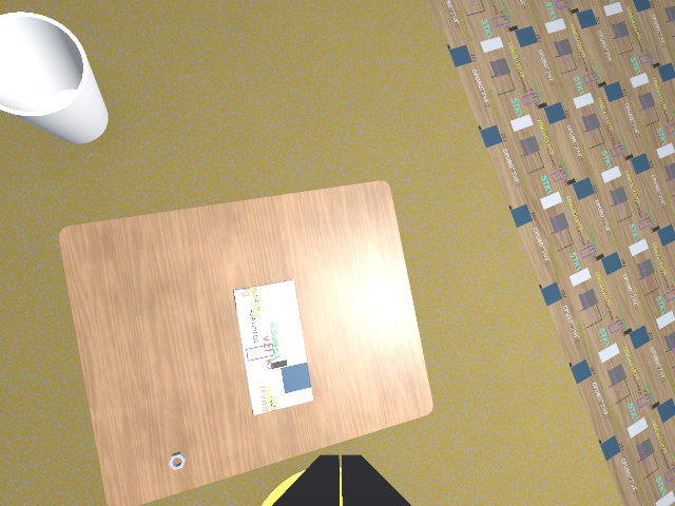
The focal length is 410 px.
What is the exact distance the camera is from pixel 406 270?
0.460m

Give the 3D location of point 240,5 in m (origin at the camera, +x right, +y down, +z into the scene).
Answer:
(-0.102, -0.261, 0.435)

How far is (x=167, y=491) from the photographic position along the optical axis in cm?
38.5

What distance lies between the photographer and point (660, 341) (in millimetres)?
1356

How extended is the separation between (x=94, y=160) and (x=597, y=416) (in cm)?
148.5

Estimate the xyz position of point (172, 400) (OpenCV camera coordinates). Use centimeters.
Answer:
(-15.7, 14.0, 39.1)

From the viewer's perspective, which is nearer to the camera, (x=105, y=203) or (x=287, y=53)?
(x=105, y=203)

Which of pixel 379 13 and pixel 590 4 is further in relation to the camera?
pixel 590 4

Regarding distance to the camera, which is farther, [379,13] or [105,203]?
[379,13]

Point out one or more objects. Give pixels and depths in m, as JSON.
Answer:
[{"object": "box", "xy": [272, 346], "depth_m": 0.398}, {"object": "nut", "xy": [175, 465], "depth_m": 0.384}, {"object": "cup", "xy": [49, 79], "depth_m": 0.363}]

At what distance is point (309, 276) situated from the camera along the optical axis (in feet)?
1.417

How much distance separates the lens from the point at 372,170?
45.9cm

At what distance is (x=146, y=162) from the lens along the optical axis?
401 mm

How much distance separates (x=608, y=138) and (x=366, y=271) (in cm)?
131.6

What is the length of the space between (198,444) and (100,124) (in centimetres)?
31.3

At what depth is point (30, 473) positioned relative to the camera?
1.182 feet

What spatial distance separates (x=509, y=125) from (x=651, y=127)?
1.847 ft

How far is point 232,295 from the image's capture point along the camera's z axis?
41.1 centimetres
